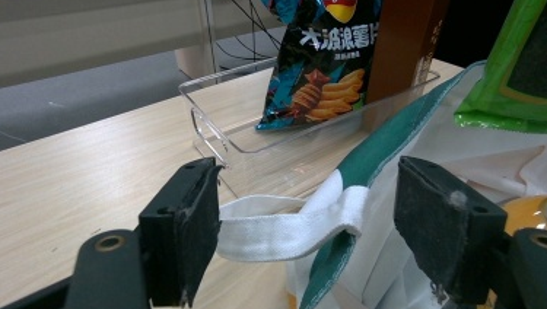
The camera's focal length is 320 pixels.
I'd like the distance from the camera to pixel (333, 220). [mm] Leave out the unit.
137

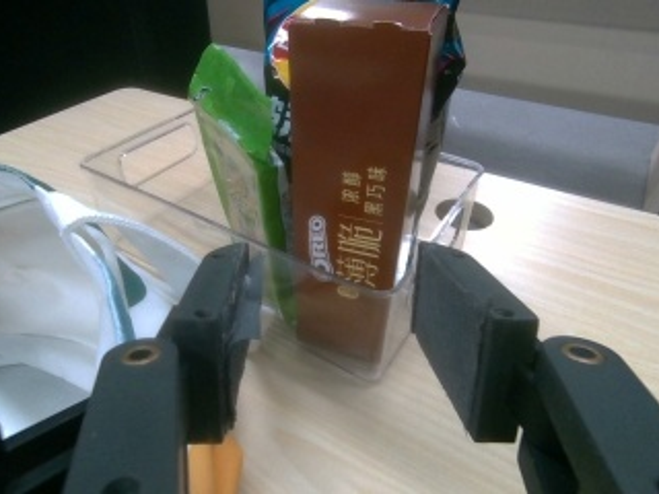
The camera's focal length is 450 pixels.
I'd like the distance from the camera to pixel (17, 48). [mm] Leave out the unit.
1068

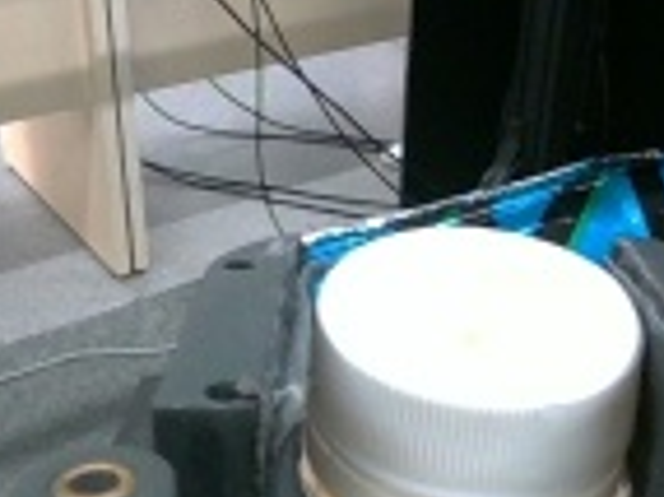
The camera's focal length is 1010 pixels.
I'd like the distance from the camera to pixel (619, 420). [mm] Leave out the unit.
82

